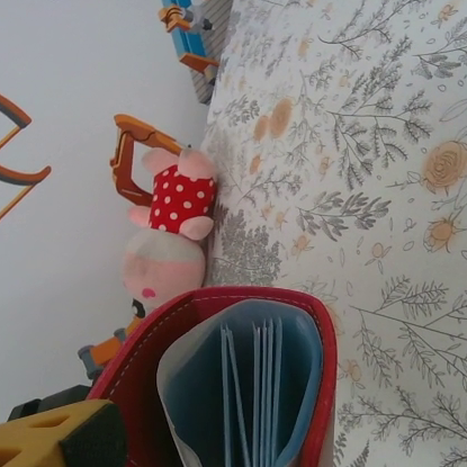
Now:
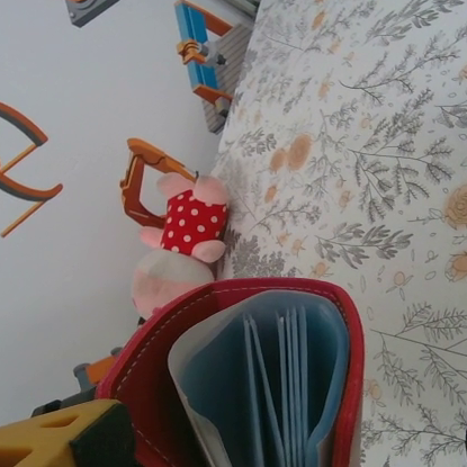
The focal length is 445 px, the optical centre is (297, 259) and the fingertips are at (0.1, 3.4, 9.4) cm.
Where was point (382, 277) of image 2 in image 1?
[360, 249]
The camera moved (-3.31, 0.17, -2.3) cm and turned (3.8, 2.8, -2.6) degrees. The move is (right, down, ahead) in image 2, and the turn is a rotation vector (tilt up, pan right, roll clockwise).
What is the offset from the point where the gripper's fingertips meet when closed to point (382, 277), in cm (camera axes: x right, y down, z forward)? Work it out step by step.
Same point in image 1: (360, 249)
Lens distortion: small
Without the rotation = (360, 249) rotated by (-3.8, -2.8, 2.6) degrees = (338, 281)
Shift in x = 338 - 382 = -44 px
Pixels from centre = 338 - 297 = 41 px
Depth = (focal length × move right - pixels from centre × move ahead) / shift = (445 × (-3.31) - 41 × (-2.3)) / (-44) = (-1472.95 - (-94.3)) / (-44) = -1378.65 / (-44) = 31.3 cm
Right of the camera = (x - centre x) × depth / focal length = (382 - 297) × 31.3 / 445 = 6.0 cm
Down from the camera = (y - centre y) × depth / focal length = (277 - 259) × 31.3 / 445 = 1.3 cm
From the fingertips = (right, down, depth) - fingertips = (6.0, 1.3, 31.3) - (0.1, 3.4, 9.4) = (5.9, -2.1, 21.9) cm
Would the fingertips close on that exact spot? no
